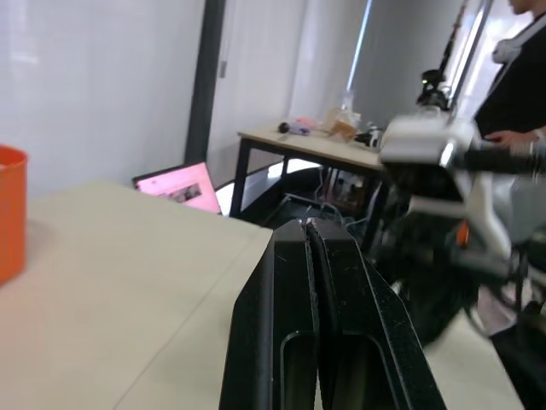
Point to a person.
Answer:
(520, 77)

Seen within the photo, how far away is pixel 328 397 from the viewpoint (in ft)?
0.200

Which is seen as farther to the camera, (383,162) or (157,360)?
(157,360)

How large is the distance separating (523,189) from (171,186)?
85.0 centimetres

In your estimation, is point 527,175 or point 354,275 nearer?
point 354,275

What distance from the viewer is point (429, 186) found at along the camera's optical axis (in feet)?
0.611

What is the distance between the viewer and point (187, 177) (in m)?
1.003

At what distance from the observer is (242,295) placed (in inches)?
2.59

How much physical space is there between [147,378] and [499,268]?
0.304 m

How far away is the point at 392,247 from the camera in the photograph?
21.0 cm

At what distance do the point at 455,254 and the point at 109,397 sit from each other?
30.0 cm

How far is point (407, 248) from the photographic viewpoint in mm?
202

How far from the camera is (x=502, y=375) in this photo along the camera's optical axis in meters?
0.405

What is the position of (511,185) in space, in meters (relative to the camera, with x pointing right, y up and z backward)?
(0.161, 0.012, -0.226)

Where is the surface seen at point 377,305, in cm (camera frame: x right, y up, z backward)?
(1.9, -1.9, -6.3)

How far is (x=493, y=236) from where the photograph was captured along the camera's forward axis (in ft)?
0.638

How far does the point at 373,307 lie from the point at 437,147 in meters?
0.132

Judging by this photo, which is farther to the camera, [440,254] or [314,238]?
[440,254]
